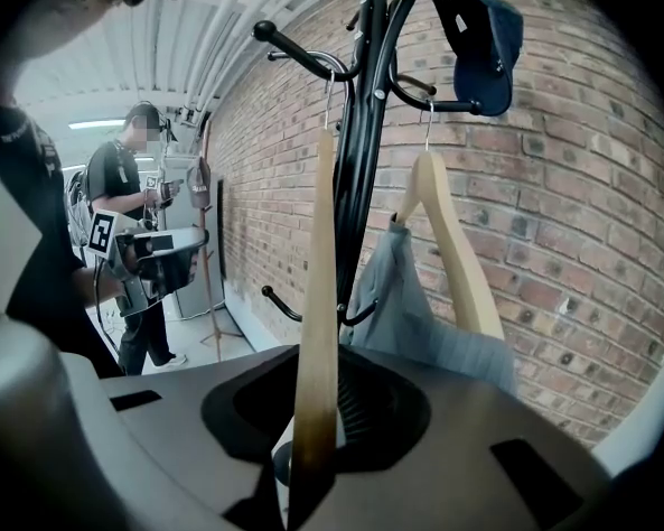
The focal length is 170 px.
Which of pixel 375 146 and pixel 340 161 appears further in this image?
pixel 340 161

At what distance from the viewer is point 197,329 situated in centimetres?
138.6

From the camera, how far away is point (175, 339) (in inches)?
46.94

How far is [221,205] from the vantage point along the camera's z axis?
58.94 inches

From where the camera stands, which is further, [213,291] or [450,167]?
[213,291]

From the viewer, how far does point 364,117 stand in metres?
0.15

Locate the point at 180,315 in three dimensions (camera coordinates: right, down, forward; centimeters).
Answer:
(-159.5, 54.5, 137.1)

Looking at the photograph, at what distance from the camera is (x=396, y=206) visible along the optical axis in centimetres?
42.6

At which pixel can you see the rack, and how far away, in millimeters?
[356,147], 163 millimeters

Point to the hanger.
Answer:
(320, 315)

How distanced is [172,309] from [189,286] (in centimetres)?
33.9

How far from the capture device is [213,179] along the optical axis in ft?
4.25

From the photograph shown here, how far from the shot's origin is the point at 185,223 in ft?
4.01

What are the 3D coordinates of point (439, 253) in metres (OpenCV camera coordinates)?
(0.261, -0.027, 0.375)

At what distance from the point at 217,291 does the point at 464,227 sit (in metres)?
2.15

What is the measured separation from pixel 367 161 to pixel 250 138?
1.22 metres

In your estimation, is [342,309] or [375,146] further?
[342,309]

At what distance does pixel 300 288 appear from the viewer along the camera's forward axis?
0.78 meters

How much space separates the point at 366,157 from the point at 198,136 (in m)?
4.31
